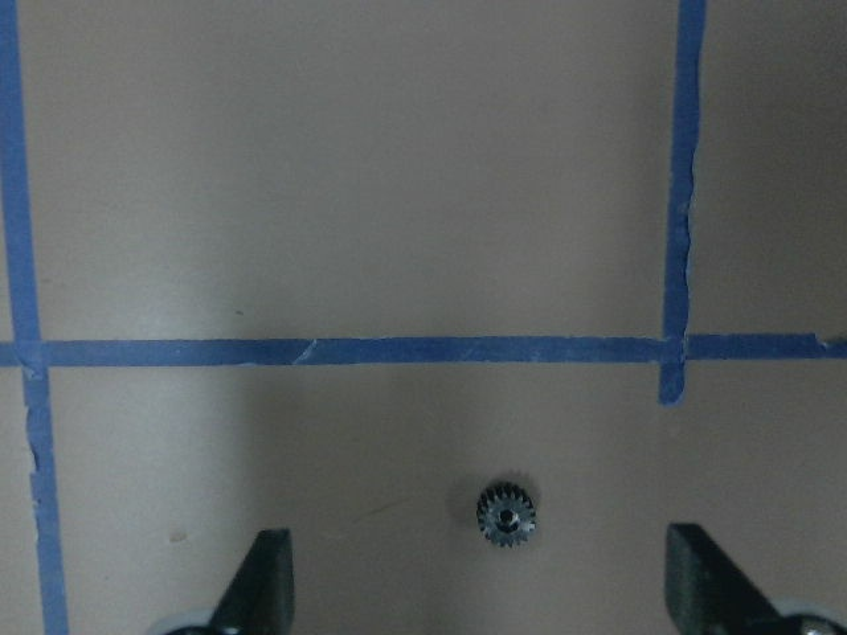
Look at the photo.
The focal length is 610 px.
In the gripper's forward direction, the gap from the tips to the bearing gear at (504, 508) measures 7.2 centimetres.
To line the gripper up with the bearing gear at (504, 508), it needs to move 1.7 centimetres right.
